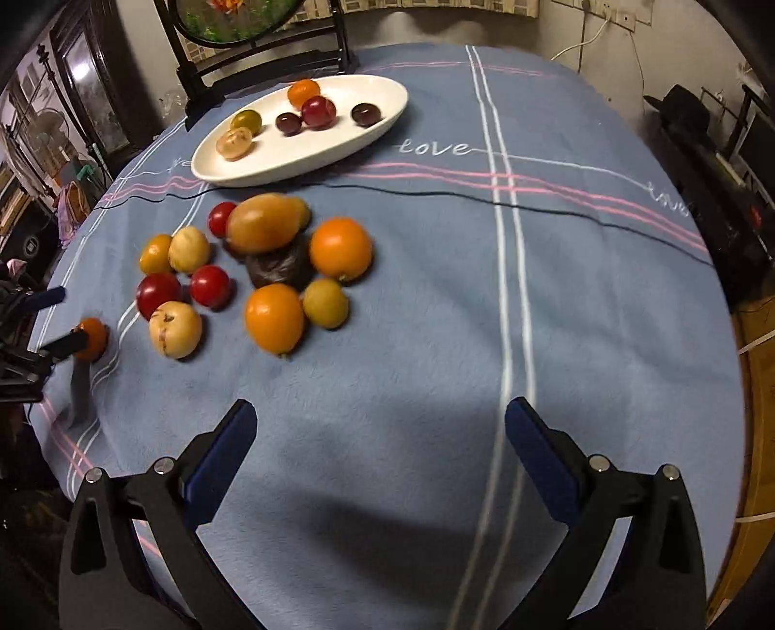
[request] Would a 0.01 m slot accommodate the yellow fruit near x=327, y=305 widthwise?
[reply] No.
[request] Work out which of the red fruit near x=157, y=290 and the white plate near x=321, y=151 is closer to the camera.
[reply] red fruit
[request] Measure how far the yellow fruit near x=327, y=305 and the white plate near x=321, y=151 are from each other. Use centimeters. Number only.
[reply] 13.4
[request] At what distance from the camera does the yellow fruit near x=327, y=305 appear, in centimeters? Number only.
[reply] 15.9
